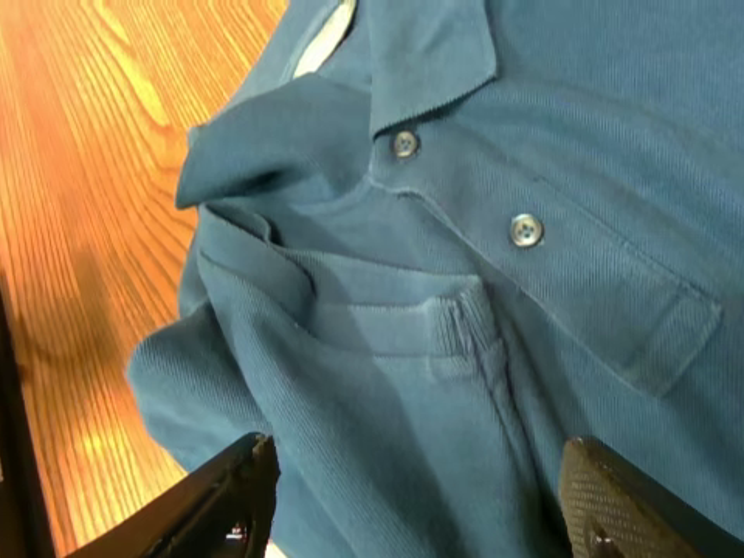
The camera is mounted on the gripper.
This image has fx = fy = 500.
left shift needed to align gripper with the clothes seen at column 654, row 140? Reply YES or NO.
NO
Side offset from my fingertips to the collar seen at column 422, row 62? I need it in mm. Roughly is fine. Positive means right.
1
Is it an upward or downward move in the gripper's image to point at the collar seen at column 422, row 62?
up
